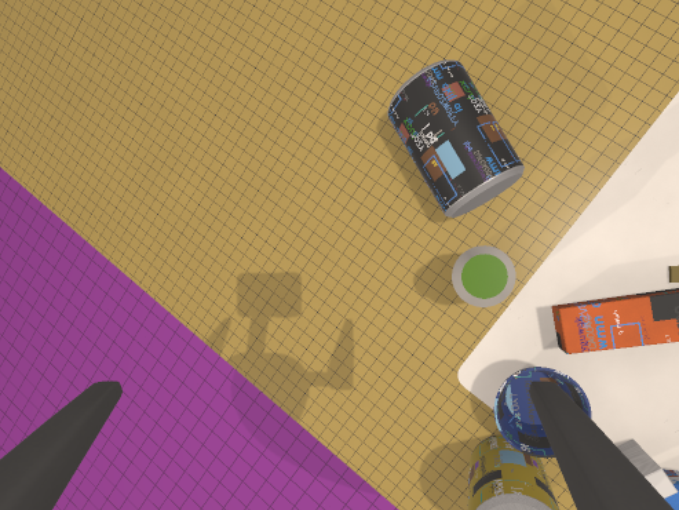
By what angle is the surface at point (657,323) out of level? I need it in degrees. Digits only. 0
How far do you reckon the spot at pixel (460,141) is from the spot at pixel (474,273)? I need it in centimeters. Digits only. 11
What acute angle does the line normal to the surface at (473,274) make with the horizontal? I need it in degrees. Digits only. 90
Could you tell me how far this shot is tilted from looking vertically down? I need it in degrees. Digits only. 18
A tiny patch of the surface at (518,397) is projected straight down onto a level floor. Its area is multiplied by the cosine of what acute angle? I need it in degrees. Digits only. 0
